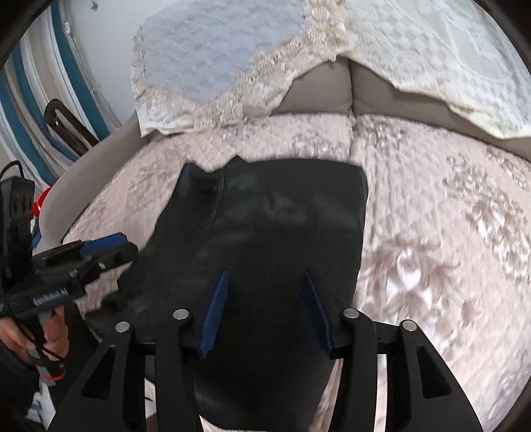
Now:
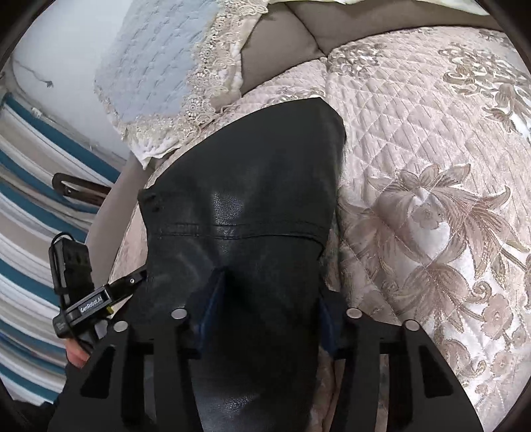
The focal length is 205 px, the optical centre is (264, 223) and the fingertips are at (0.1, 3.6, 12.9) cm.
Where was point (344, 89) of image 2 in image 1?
[367, 158]
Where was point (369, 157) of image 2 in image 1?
[377, 217]
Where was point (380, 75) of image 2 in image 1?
[398, 159]
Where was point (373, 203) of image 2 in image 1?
[375, 249]
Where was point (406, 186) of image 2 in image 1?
[398, 244]
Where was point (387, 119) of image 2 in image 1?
[395, 195]
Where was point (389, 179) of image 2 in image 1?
[388, 237]
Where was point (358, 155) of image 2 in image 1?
[369, 213]
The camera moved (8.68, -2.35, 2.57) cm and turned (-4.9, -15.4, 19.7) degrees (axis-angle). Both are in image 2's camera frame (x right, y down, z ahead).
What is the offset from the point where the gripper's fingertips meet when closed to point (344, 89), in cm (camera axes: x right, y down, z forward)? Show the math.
In image 1: (367, 158)
Lens distortion: large, but it mostly cancels out here
With the camera's turn undone = (367, 158) rotated by (4.9, 15.4, -19.7) degrees = (414, 75)
Parallax in x = 414 - 344 = 70 px
Pixels from centre = 414 - 264 = 150 px
Depth = (focal length · move right - pixels from centre · move ahead) / parallax = (205 · 8.68 - 150 · 2.57) / 70 = (1779.4 - 385.5) / 70 = 1393.9 / 70 = 19.9 cm
Right of the camera ≈ 9.9 cm
Down from the camera ≈ -16.5 cm
From the fingertips = (right, down, depth) - fingertips = (9.9, -16.5, 19.9) - (0.1, 3.6, 12.9) = (9.8, -20.1, 7.0) cm
Between the fingers? no
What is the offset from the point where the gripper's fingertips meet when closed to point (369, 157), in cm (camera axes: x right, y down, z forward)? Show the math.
In image 1: (377, 217)
Lens distortion: too large to triangulate
Estimated depth ≈ 14.5 cm
Right of the camera ≈ 8.6 cm
Down from the camera ≈ -5.4 cm
From the fingertips = (right, down, depth) - fingertips = (8.6, -5.4, 14.5) - (0.1, 3.6, 12.9) = (8.5, -9.0, 1.6) cm
Between the fingers? no
